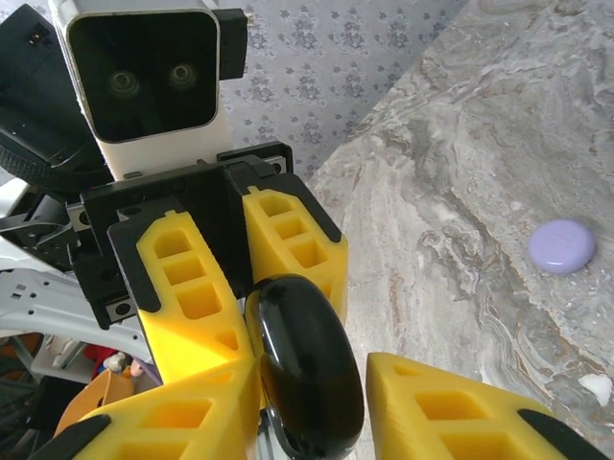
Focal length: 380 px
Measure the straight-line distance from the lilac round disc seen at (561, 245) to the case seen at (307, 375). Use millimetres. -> Somewhere around 321 millimetres.
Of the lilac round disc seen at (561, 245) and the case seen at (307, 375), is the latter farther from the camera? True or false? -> False.
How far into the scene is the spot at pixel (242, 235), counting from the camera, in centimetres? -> Maybe 16.0 centimetres.
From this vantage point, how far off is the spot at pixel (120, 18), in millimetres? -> Maybe 101 millimetres.
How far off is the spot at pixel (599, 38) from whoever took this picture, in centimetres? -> Roughly 40.7 centimetres.
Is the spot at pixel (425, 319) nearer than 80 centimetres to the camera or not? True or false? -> True.
